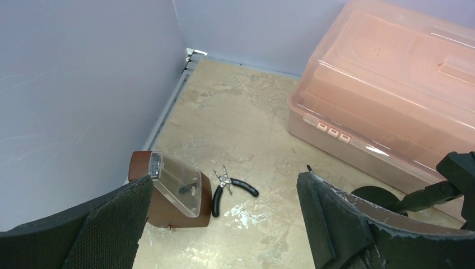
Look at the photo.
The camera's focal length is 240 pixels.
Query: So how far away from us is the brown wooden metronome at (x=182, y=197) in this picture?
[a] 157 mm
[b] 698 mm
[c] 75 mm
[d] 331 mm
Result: [d]
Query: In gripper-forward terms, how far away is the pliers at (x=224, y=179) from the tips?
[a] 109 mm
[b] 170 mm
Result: [b]
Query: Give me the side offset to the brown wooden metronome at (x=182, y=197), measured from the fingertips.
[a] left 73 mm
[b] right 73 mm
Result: [a]
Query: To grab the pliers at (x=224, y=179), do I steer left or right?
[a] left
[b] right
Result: [a]
